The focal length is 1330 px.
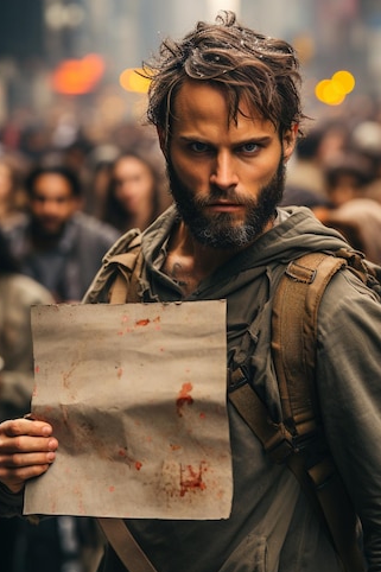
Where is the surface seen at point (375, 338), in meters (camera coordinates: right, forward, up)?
(0.36, 2.60, -0.10)

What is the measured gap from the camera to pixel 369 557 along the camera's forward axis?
2640mm

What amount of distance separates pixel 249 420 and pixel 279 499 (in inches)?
6.9

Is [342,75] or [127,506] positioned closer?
[127,506]

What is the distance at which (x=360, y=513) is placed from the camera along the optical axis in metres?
2.65

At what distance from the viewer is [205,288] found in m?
2.83

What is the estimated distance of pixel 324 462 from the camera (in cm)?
271

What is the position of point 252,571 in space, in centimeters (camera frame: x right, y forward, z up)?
(12, 268, -57)

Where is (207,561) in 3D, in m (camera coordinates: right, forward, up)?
(0.03, 2.74, -0.56)

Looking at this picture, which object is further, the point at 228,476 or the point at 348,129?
the point at 348,129

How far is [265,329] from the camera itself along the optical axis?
2704mm

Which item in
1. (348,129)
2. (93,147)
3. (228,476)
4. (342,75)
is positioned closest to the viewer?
(228,476)

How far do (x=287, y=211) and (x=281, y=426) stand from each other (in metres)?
0.53

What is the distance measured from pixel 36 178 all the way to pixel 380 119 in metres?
25.4

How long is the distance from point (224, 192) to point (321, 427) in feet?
1.69

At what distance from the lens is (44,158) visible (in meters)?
9.73

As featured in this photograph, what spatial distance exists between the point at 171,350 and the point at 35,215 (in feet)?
17.7

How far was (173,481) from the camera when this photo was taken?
2662mm

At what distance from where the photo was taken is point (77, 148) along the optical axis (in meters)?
15.0

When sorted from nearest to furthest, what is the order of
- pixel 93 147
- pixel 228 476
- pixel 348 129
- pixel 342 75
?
1. pixel 228 476
2. pixel 93 147
3. pixel 348 129
4. pixel 342 75

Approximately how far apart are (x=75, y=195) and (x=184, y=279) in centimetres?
517

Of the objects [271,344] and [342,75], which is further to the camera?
[342,75]

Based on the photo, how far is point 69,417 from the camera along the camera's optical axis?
107 inches
